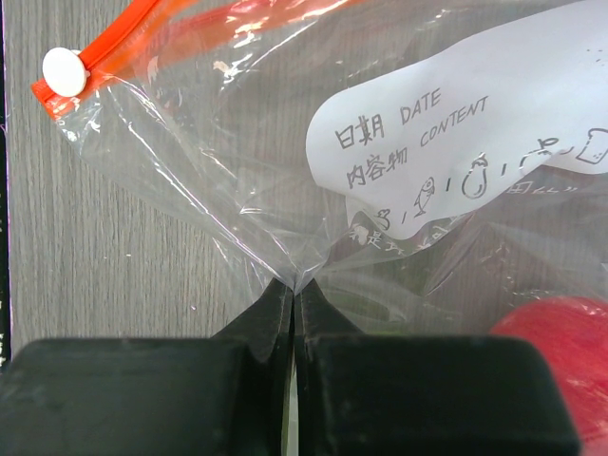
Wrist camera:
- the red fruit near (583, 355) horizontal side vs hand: right
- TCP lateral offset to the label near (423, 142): 6.0 cm right
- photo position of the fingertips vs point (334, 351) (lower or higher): higher
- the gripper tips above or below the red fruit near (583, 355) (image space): above
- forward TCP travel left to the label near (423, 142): 6.1 cm
